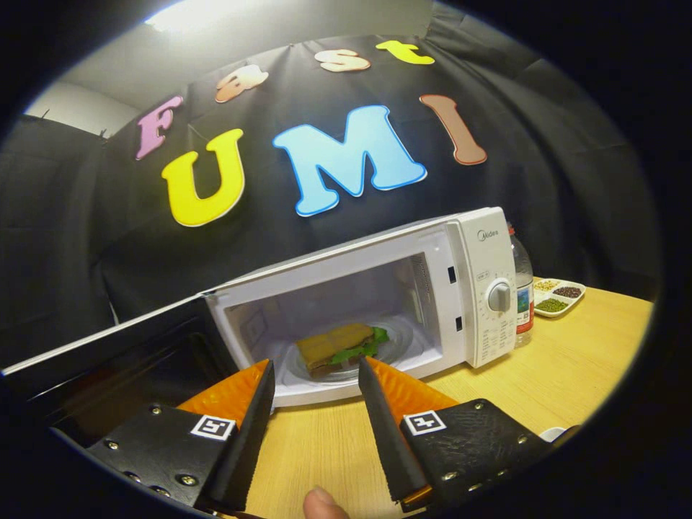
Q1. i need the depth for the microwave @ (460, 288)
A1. I'd say 26.8 centimetres.

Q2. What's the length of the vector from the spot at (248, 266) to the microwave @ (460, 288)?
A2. Roughly 50.5 centimetres in a straight line.

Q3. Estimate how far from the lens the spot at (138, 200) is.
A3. The spot at (138, 200) sits about 55.7 centimetres away.

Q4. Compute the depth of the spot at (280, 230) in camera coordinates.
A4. Roughly 57.5 centimetres.

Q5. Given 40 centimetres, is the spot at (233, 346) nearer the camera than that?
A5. yes

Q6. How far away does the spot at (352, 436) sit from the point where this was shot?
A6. The spot at (352, 436) sits about 20.6 centimetres away.

